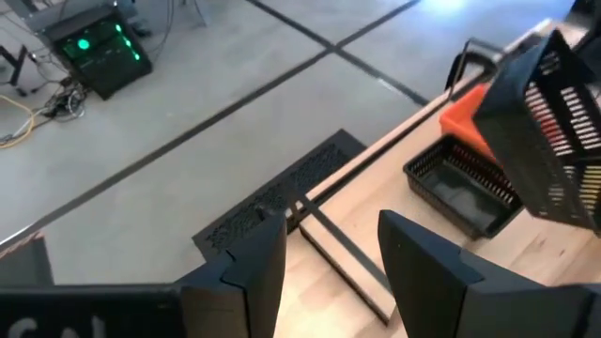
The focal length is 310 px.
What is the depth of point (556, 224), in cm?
49.6
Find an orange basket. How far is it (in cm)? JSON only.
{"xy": [457, 126], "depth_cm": 49.0}
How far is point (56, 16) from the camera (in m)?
2.10
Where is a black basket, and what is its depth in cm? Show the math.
Location: (460, 182)
Edges: (442, 212), (486, 158)
Size in pixels = √((486 - 442)² + (212 - 158)²) = 70 px
Physical size ≈ 11.3 cm
Depth = focal length × physical size / size in pixels = 310 × 11.3 / 70 = 50.0 cm
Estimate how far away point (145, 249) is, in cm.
152.8
